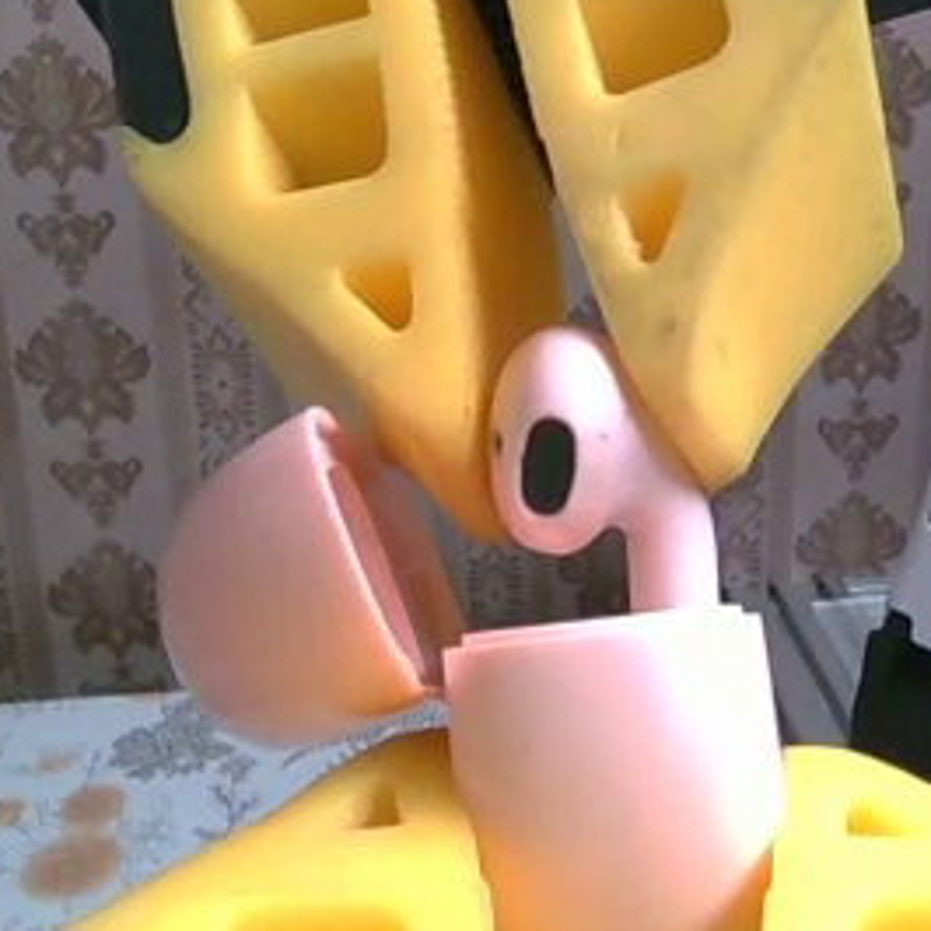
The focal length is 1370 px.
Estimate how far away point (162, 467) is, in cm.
73.1
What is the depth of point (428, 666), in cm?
8.4
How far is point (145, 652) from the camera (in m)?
0.761
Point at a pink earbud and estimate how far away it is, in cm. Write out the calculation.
Position in the image: (579, 470)
Opposite edges: (518, 539), (661, 445)
Size in the image = √((661 − 518)² + (539 − 445)²) = 171 px
Physical size ≈ 1.2 cm
Depth = focal length × physical size ÷ size in the image = 1370 × 1.2 ÷ 171 = 9.6 cm
